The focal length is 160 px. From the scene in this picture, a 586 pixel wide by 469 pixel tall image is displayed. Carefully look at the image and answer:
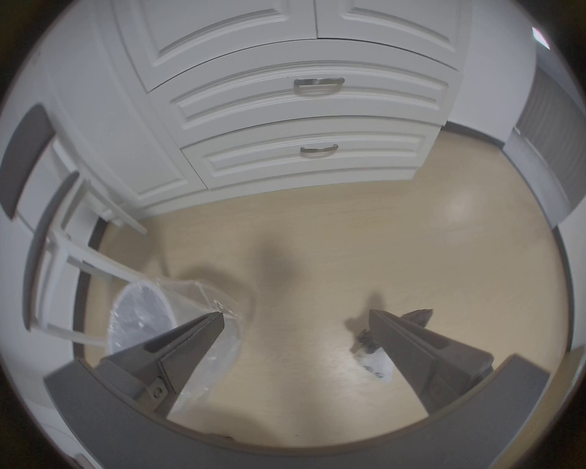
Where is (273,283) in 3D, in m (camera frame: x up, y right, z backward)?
(-0.135, -0.056, -0.429)

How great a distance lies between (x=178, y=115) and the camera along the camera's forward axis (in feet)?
0.922

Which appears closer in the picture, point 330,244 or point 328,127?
point 328,127

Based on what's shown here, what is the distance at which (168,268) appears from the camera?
48.8cm

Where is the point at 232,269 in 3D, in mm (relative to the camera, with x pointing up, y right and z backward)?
(-106, -187, -463)

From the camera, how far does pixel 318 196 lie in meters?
0.552

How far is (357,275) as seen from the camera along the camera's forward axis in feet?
1.342

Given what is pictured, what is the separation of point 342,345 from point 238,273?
1.138 feet

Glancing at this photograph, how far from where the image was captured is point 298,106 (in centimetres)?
30.9

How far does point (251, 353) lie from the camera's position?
344 mm

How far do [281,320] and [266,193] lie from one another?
17.31 inches

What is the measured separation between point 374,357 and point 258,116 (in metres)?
0.601

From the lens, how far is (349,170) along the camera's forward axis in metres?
0.511

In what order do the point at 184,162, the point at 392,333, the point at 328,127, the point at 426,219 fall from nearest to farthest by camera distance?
the point at 392,333 < the point at 328,127 < the point at 184,162 < the point at 426,219

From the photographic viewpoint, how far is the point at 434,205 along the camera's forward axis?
1.580ft

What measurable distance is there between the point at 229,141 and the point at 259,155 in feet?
0.311

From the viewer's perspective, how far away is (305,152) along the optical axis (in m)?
0.428

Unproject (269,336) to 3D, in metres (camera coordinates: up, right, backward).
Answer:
(-0.259, -0.063, -0.363)

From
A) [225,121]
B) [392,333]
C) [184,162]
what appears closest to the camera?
[392,333]

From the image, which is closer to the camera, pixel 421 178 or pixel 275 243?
pixel 275 243

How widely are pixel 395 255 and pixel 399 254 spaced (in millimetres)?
14

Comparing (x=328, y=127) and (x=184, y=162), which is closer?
(x=328, y=127)

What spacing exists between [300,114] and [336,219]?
319mm
